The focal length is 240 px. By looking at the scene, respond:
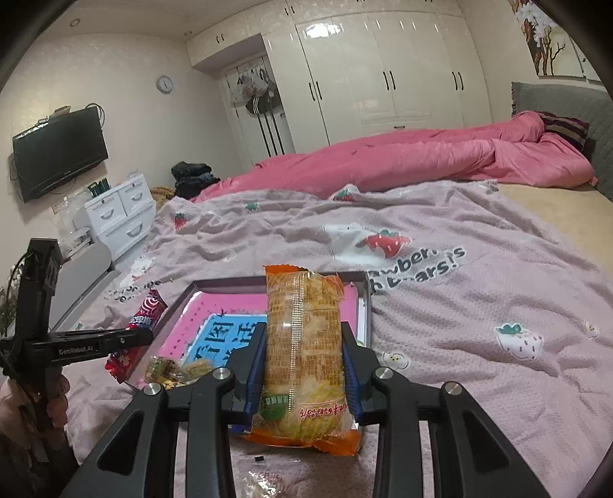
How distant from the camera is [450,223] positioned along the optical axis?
1.204 feet

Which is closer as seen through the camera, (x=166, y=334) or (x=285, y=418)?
(x=285, y=418)

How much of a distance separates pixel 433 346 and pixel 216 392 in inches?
8.56

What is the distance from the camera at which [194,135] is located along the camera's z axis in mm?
2181

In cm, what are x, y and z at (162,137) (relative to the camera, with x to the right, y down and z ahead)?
(-138.2, -127.9, 173.4)

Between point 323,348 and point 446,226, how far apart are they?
385 millimetres

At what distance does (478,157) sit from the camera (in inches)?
22.74

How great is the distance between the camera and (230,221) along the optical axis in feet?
1.969

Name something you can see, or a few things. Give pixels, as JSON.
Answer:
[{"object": "clear orange-ended biscuit packet", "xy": [303, 356]}]

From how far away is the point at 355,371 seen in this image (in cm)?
8.1

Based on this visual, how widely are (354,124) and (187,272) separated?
238.8 cm

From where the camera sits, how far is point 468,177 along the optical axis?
1.991 ft

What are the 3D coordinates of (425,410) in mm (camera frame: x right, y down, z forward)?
(41, 48, 61)

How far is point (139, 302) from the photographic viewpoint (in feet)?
1.291

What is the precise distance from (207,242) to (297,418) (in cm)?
50.2

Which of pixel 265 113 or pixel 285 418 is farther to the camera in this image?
pixel 265 113

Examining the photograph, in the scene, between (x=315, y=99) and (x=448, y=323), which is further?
(x=315, y=99)

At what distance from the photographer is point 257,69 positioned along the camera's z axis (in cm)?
227.8
